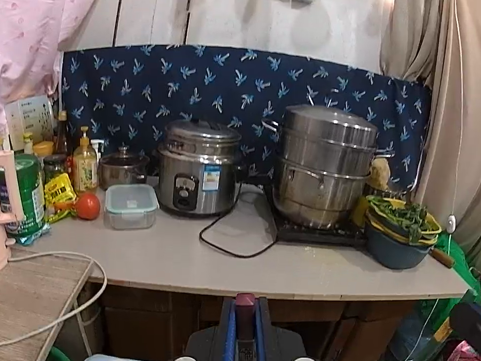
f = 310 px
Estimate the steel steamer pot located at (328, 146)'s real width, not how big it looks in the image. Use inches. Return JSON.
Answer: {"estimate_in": 10.5}
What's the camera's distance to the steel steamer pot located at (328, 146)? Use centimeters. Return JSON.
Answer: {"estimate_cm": 73.7}
